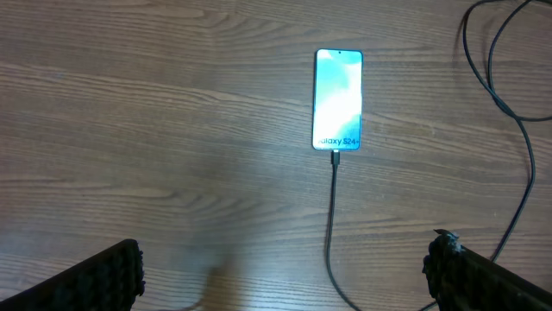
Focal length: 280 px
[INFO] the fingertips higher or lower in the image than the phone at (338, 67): lower
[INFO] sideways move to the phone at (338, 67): 0.097 m to the right
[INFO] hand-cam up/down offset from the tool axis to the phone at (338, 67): 0.003 m up
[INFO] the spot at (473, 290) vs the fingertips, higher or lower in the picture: lower
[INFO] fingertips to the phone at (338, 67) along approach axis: 0.385 m
